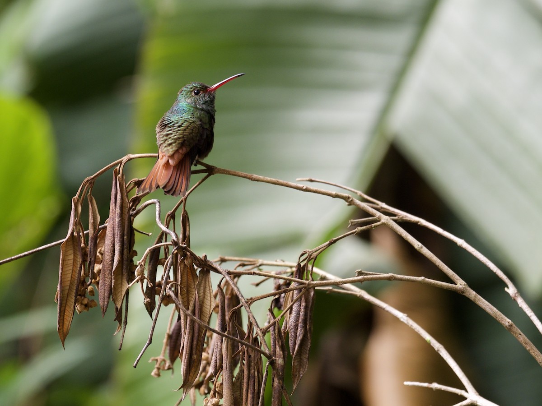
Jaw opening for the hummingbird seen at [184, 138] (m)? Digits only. 0.040
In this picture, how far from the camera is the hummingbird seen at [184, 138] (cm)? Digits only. 63.1
